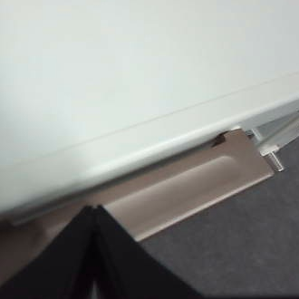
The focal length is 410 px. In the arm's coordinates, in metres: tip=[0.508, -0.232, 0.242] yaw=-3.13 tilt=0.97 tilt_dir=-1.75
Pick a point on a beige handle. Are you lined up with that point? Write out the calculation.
Beige handle: at (176, 190)
Going straight down, the gripper lands at: (79, 257)
Gap right in the picture ≈ 0.043 m
Gap up in the picture ≈ 0.034 m
Picture right, in the arm's axes = (cos(yaw), sin(yaw)) = (cos(-3.13), sin(-3.13)) = (-1.000, -0.012)
Picture up, in the arm's axes = (-sin(yaw), cos(yaw)) = (0.012, -1.000)
Move = gap right * picture right + gap up * picture up = 0.043 * (-1.000, -0.012) + 0.034 * (0.012, -1.000) = (-0.043, -0.035) m
Goal = tip + move = (0.508, -0.232) + (-0.043, -0.035) = (0.465, -0.267) m
Distance to move = sqrt((-0.043)^2 + (-0.035)^2) = 0.055 m
Lined up (within 0.02 m)? 0.055 >= 0.02, so no
